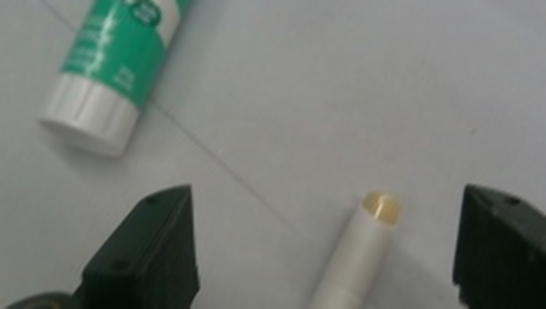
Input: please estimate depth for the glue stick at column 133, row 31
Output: 13.8 centimetres or so.
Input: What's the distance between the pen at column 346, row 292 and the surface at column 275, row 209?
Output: It comes to 3.4 centimetres.
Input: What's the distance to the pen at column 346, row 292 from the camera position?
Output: About 12.1 centimetres.
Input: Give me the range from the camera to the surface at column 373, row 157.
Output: 14.5 centimetres, roughly.
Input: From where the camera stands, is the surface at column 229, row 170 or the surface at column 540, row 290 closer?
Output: That's the surface at column 540, row 290.
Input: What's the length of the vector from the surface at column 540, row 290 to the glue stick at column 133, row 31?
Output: 11.9 centimetres
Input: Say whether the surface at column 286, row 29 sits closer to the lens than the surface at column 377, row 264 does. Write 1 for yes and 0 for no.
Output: 0
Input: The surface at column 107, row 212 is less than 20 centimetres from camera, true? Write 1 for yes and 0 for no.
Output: 1
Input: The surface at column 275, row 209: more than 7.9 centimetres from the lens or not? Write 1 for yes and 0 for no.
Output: 1
